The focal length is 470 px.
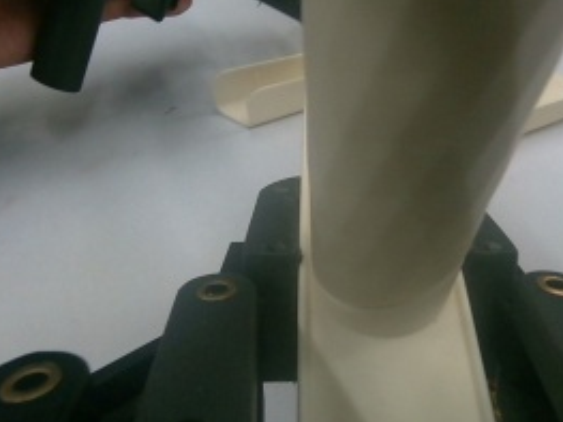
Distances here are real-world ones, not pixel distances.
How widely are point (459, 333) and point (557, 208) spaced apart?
150 mm

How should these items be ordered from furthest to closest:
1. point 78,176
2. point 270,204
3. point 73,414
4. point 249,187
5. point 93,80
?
point 93,80 → point 78,176 → point 249,187 → point 270,204 → point 73,414

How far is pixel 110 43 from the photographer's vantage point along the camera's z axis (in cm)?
35.5

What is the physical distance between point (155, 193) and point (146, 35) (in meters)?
0.18

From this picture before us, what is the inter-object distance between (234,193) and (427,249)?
16.8 cm

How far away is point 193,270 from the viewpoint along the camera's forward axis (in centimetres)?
20.0

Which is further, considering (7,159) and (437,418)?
(7,159)

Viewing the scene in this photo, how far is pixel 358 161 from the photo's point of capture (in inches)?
2.31

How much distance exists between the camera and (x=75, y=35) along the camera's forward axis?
0.25 metres

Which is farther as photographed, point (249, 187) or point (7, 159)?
point (7, 159)

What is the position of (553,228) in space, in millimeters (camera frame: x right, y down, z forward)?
(114, 7, 184)

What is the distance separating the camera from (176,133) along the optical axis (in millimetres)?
268

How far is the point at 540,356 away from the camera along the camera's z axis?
60mm

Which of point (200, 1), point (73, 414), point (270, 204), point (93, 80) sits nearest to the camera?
point (73, 414)

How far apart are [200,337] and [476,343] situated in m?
0.04

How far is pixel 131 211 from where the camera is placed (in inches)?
9.09

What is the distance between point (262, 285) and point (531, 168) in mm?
178

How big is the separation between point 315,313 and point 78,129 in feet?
0.82

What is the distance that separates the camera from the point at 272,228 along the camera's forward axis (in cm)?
9.1

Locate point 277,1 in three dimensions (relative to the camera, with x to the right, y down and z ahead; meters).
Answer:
(-0.001, -0.092, 0.207)

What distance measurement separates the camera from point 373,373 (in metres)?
0.07

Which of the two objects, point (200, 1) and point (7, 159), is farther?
point (200, 1)

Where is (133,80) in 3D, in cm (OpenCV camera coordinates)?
(-9.5, -8.5, 31.5)
